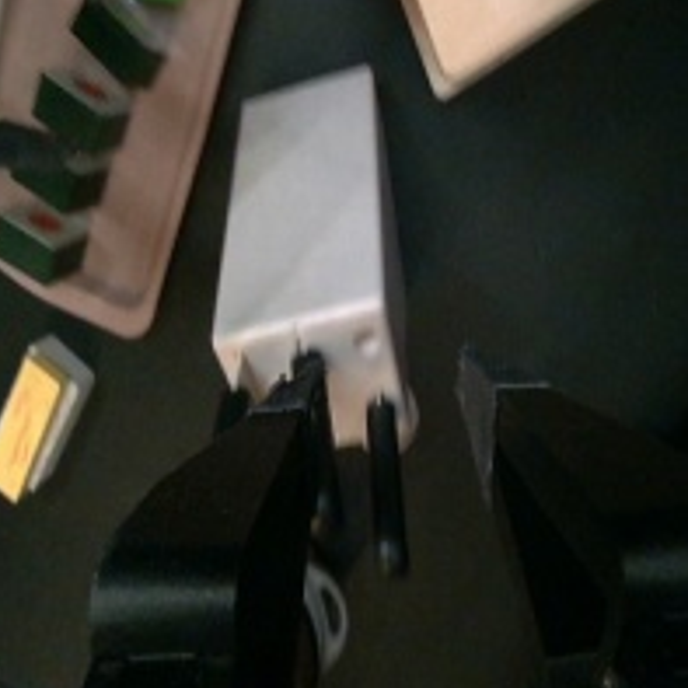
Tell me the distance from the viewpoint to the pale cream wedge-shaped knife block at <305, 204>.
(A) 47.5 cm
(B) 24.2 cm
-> B
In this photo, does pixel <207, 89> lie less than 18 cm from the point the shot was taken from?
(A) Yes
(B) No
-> B
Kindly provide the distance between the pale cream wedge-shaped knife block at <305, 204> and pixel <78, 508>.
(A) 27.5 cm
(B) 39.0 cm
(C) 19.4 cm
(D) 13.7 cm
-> A
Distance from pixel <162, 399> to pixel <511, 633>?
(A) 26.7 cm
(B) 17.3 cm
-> A
